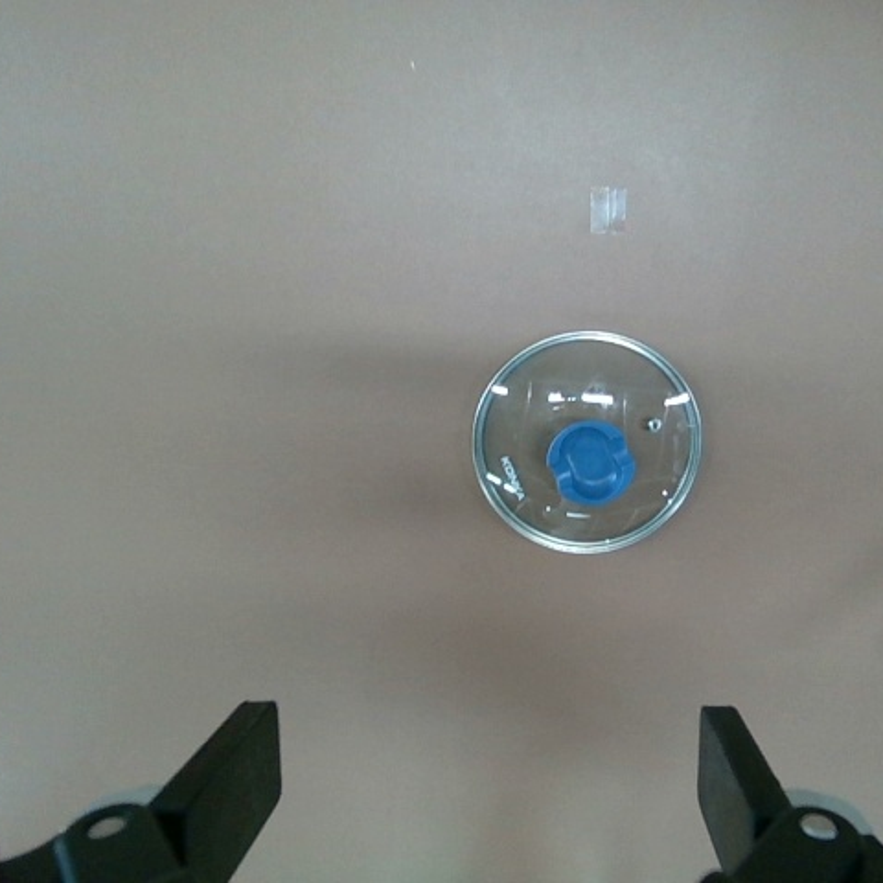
Prompt: In the approach direction, what's the distance between the fingertips and the blue knob near (591, 460)? Report lengths in mm.
Response: approximately 328 mm

Prompt: The blue knob near (591, 460) is on the left or the right of the end effector?
Response: right

Prompt: How far do I shift left or right to line up with the lid near (587, 422)? Report lengths in mm.
Response: right by 44 mm

Prompt: How far do you have to raise or lower the gripper, in its own frame, to point straight at the lid near (587, 422)? Report lengths in mm.
Response: up by 52 mm

Prompt: How far should the fingers shift up or down, in the wrist frame, to be in line with the blue knob near (591, 460)? Report lengths in mm.
Response: up by 26 mm

Prompt: Along the gripper's axis, how far is the lid near (587, 422) ahead of the jaws? Report lengths in mm.
Response: approximately 330 mm

